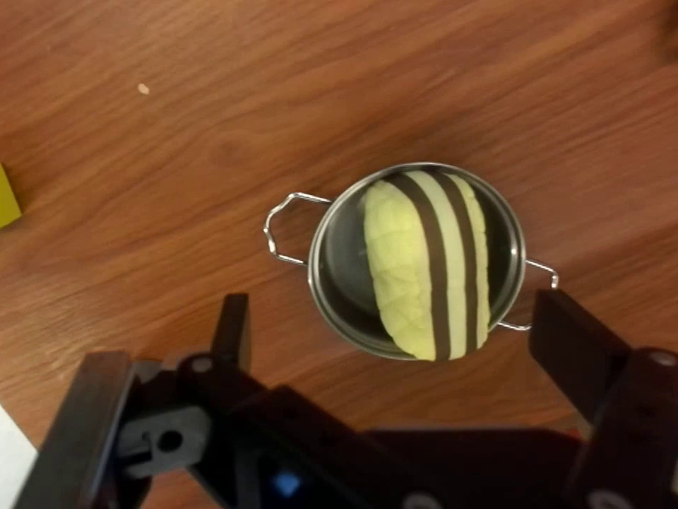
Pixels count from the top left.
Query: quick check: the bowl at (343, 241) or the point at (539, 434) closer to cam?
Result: The point at (539, 434)
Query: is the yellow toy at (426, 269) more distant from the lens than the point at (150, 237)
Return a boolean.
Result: False
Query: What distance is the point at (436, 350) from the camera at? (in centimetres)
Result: About 24cm
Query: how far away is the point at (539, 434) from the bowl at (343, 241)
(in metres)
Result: About 0.18m
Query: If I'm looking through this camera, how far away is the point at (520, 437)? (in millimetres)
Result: About 98mm
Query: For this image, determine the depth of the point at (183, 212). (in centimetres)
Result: About 27cm
